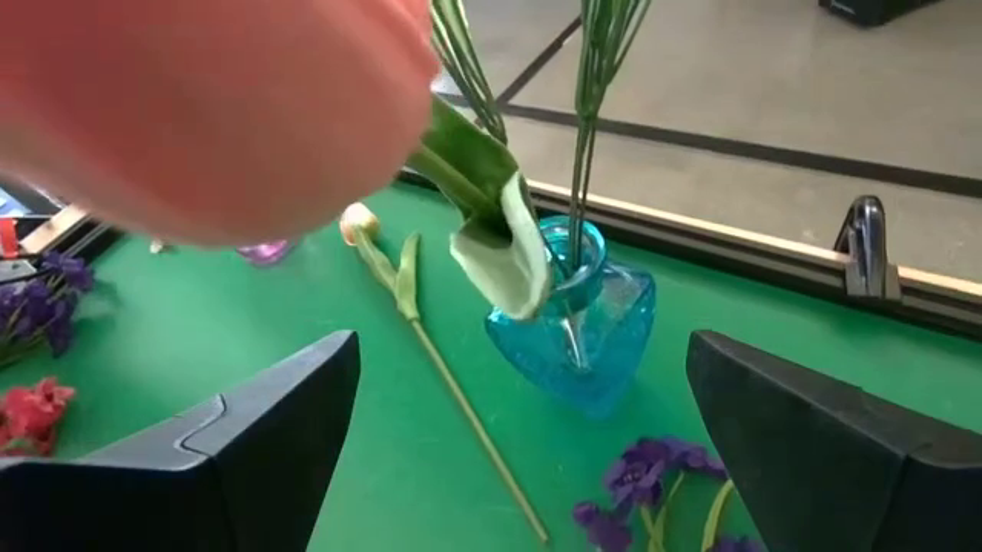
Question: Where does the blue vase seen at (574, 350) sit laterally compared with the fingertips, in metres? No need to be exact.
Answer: The side-to-side move that centers the gripper on the blue vase seen at (574, 350) is 0.03 metres right.

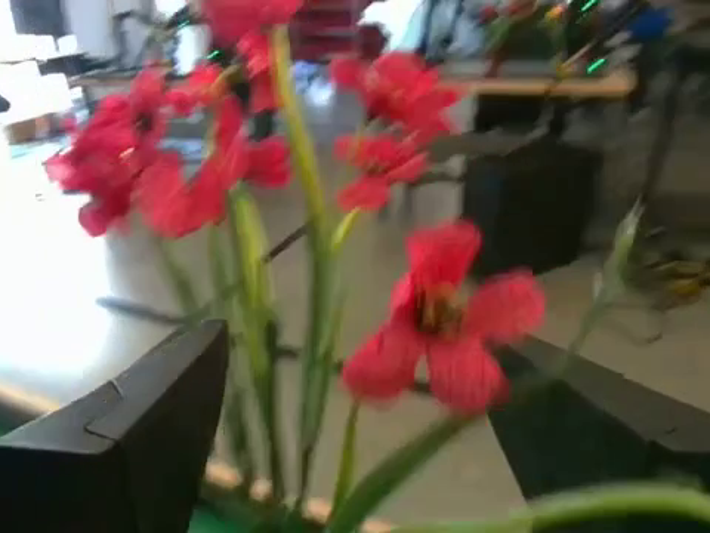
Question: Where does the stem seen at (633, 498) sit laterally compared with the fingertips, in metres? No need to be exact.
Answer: The side-to-side move that centers the gripper on the stem seen at (633, 498) is 0.03 metres right.

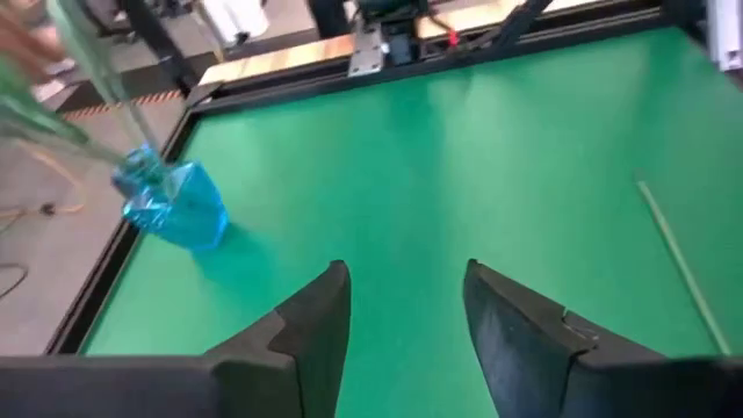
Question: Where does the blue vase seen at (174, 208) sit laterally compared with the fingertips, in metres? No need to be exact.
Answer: The side-to-side move that centers the gripper on the blue vase seen at (174, 208) is 0.21 metres left.

